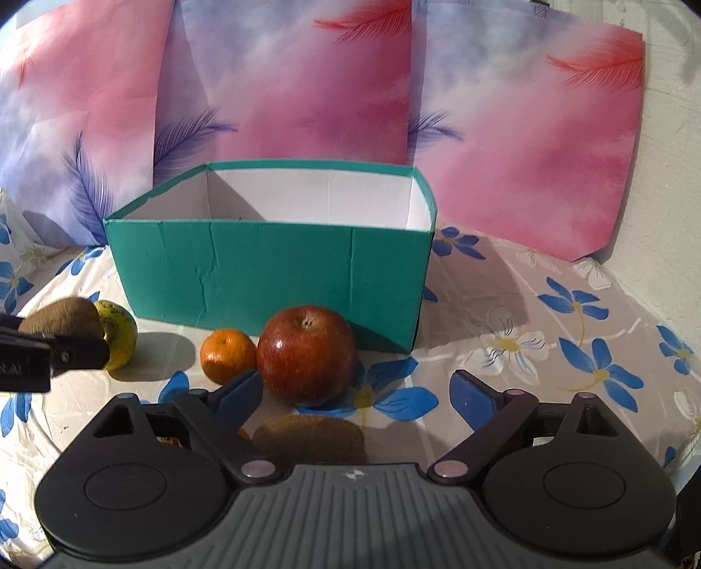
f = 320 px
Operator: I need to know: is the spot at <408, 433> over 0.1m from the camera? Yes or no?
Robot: yes
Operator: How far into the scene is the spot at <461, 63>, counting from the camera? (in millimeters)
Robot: approximately 389mm
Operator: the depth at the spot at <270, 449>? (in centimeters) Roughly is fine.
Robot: approximately 16cm
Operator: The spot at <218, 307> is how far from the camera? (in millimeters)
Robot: approximately 258mm
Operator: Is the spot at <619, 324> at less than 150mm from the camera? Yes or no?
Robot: no
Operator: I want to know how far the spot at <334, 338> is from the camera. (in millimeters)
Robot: approximately 205mm
